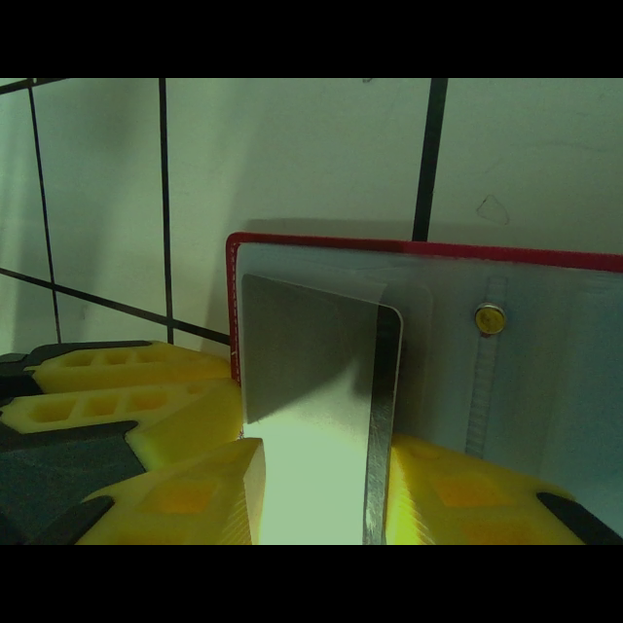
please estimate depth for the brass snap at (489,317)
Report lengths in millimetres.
86 millimetres
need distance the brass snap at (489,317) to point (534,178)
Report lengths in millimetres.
31 millimetres
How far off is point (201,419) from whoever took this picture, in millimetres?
111 millimetres
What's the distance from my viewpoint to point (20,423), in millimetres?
96 millimetres
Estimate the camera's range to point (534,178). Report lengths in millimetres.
81 millimetres
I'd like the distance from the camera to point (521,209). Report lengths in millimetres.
83 millimetres
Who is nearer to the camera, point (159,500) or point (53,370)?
Point (159,500)
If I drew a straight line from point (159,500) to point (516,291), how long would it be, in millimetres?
83 millimetres
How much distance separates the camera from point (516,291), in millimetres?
84 millimetres
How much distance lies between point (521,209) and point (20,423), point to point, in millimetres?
130 millimetres
